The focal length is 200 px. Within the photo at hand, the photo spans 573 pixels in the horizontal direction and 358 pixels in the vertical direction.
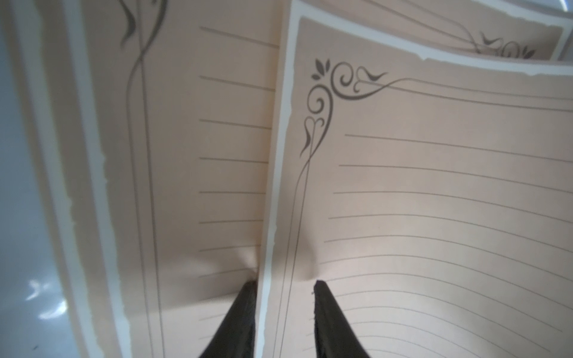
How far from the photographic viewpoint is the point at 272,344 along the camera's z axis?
10.4 cm

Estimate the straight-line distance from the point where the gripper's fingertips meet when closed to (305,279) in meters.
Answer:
0.011

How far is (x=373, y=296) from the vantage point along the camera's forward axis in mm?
116

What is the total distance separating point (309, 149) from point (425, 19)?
0.060 metres

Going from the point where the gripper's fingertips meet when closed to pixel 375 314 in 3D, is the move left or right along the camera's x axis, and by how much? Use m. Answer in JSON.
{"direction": "right", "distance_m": 0.055}

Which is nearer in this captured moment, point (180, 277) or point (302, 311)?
point (180, 277)

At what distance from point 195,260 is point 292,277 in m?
0.044

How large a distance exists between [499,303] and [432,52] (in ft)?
0.446

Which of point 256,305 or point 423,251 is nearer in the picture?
point 256,305

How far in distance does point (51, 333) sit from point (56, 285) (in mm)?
20

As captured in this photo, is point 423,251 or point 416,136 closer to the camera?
point 416,136

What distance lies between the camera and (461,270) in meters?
0.119

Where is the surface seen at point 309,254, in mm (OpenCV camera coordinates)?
(11, 33, 92)

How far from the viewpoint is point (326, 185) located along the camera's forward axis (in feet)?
0.271

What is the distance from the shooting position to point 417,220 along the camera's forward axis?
0.343 ft

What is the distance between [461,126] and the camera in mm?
91

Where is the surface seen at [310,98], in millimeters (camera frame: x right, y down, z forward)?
(9, -26, 70)

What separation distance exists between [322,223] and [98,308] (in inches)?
3.44

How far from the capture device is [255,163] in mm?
71

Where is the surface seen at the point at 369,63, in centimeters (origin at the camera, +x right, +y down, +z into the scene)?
(3.0, -3.8, 7.2)

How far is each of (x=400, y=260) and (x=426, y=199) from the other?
1.41 inches

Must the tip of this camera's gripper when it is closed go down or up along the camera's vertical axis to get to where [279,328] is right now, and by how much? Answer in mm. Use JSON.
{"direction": "down", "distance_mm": 21}

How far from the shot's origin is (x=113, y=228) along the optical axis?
0.063m

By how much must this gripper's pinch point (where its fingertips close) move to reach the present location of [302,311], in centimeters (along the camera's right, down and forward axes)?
(0.9, 1.3, 0.7)

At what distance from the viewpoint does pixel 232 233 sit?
77 millimetres
